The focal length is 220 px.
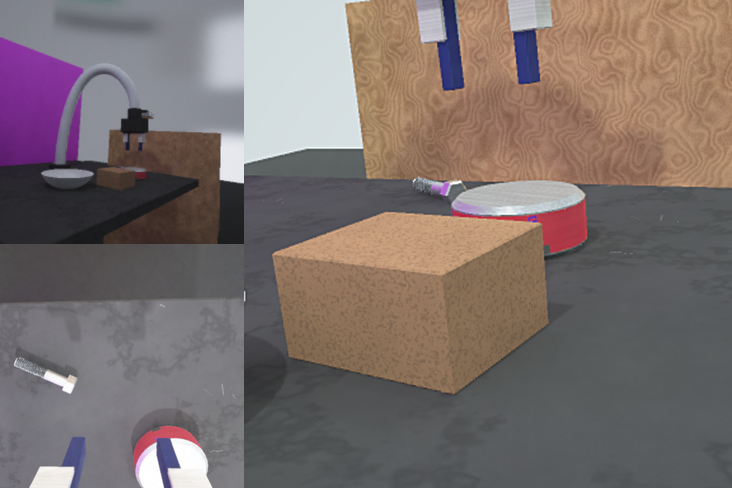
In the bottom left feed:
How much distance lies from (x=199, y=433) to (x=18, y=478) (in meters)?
0.248

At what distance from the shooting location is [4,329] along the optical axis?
23.8cm

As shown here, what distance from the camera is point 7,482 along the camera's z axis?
292 mm

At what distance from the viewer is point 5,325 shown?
237 millimetres

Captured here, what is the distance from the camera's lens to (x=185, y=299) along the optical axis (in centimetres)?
23.7

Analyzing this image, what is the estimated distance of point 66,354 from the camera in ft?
0.813

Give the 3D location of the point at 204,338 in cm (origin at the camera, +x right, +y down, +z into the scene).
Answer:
(9.3, -3.1, 24.9)

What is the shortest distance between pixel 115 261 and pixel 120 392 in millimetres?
736

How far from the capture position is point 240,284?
89.3 centimetres

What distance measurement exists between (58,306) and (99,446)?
0.587 feet

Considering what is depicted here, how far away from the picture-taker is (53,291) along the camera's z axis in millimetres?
873

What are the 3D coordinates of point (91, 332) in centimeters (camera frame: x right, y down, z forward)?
(-3.4, -3.7, 24.2)

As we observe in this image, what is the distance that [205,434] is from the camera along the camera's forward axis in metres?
0.282

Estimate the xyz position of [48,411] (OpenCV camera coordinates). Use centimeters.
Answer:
(-9.0, 5.6, 26.6)

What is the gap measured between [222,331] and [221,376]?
0.178 feet

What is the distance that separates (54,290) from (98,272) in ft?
0.630

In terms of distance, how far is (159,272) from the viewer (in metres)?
0.870

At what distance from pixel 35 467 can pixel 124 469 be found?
119 millimetres
